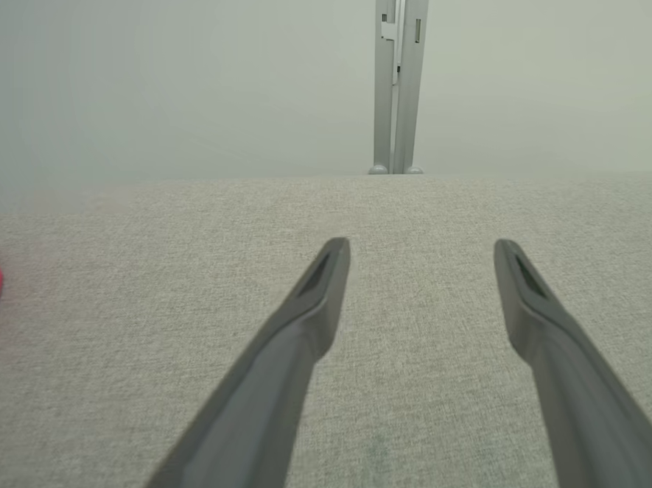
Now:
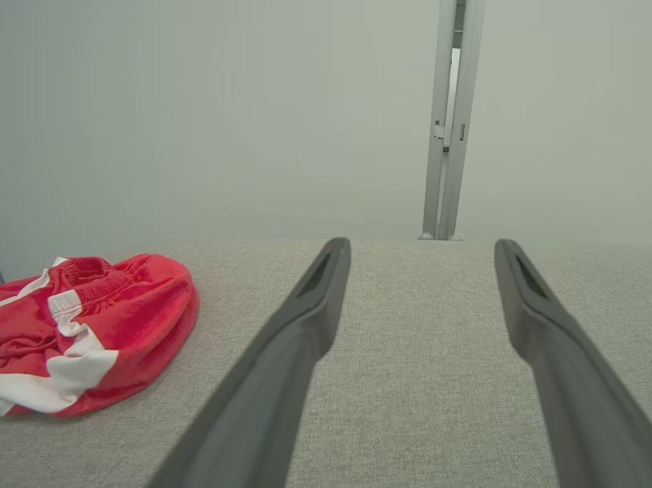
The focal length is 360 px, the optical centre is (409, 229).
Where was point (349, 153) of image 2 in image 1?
[270, 61]
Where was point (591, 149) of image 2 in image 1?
[573, 55]
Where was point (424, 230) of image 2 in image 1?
[376, 159]
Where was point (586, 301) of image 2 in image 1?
[594, 254]
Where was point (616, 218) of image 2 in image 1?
[594, 140]
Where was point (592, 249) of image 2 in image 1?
[585, 179]
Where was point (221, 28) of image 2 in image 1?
out of view
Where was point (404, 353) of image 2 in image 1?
[332, 371]
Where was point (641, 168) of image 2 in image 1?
[626, 80]
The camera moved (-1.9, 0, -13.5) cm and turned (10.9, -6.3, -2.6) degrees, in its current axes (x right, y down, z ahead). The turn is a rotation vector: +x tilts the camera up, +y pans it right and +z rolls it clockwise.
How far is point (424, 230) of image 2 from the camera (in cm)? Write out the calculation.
In image 1: (376, 159)
Lens distortion: small
Corrected for the turn = (376, 159) rotated by (-10.9, 6.3, 2.6) degrees = (418, 228)
Parallax in x = 418 - 424 = -6 px, too small to triangulate
Estimated depth ≈ 87.5 cm
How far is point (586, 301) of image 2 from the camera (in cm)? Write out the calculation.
In image 1: (594, 254)
Lens distortion: small
Corrected for the turn = (594, 254) rotated by (-10.9, 6.3, 2.6) degrees = (652, 339)
Parallax in x = 652 - 586 = 66 px
Pixels from centre = 652 - 409 = 243 px
Depth = (focal length · move right - pixels from centre · move ahead) / parallax = (360 · (-1.9) - 243 · (-13.5)) / 66 = (-684 - (-3280.5)) / 66 = 2596.5 / 66 = 39.3 cm
